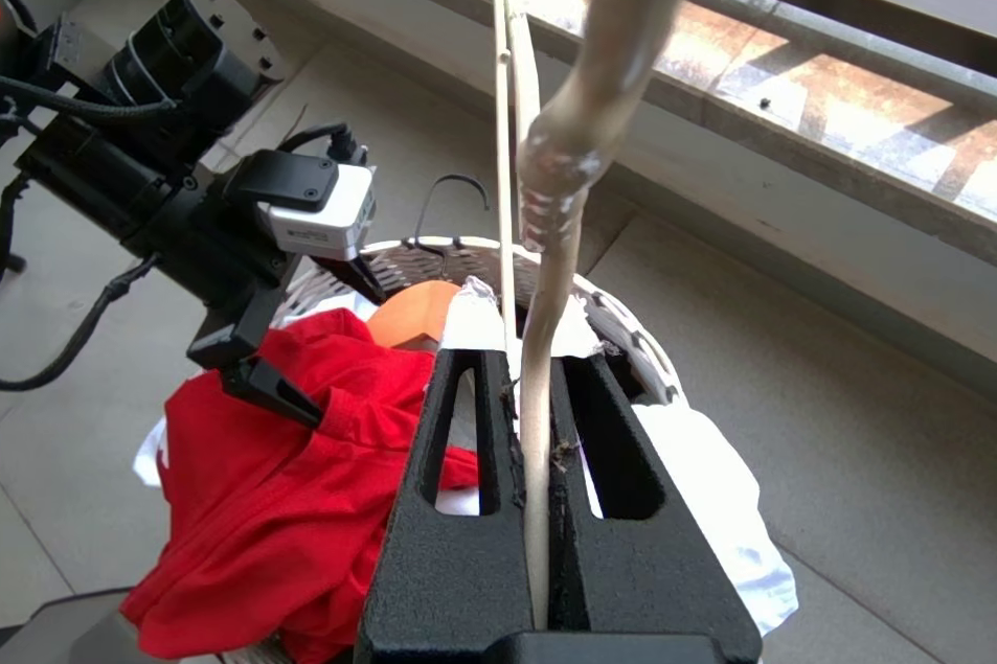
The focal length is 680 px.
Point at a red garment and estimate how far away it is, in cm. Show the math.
Location: (278, 486)
Opposite edges: (227, 649), (319, 314)
Apparent size = √((319 - 227)² + (649 - 314)²) = 347 px
Physical size ≈ 20.8 cm
Depth = focal length × physical size / apparent size = 680 × 20.8 / 347 = 40.8 cm
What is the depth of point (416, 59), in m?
0.900
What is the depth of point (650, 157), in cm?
68.9
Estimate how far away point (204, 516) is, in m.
0.390
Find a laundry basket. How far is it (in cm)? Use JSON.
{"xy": [408, 261], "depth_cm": 51.7}
